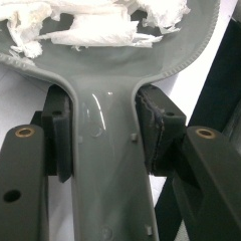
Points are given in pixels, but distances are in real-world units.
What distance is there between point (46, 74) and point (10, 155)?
41 millimetres

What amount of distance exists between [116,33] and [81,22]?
18 millimetres

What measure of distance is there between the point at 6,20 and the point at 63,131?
6.1 centimetres

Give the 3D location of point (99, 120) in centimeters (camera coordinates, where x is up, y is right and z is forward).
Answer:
(0.0, -0.9, 9.2)

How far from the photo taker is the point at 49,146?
0.262 feet

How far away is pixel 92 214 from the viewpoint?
0.249 ft

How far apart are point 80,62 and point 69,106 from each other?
0.099ft

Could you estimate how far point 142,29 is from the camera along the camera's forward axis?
12.7 cm

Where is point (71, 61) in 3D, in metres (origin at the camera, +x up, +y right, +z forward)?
(0.029, -0.025, 0.107)

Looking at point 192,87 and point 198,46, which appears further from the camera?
point 192,87

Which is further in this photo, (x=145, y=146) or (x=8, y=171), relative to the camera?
(x=145, y=146)

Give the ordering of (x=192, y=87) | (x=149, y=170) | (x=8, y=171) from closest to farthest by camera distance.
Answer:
(x=8, y=171) → (x=149, y=170) → (x=192, y=87)

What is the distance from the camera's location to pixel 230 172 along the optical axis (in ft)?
0.22

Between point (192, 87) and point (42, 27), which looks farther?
point (192, 87)

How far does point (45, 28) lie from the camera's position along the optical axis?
0.338 ft

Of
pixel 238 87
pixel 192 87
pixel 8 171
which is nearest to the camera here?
pixel 8 171

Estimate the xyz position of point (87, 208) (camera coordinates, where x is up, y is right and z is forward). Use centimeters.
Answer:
(-3.1, -1.2, 7.6)

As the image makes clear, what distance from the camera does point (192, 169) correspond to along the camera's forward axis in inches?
2.96

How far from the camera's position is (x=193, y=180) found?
76 millimetres

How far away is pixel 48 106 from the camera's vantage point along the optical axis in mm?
83

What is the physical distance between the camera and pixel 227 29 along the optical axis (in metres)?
0.32

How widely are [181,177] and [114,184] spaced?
0.03m
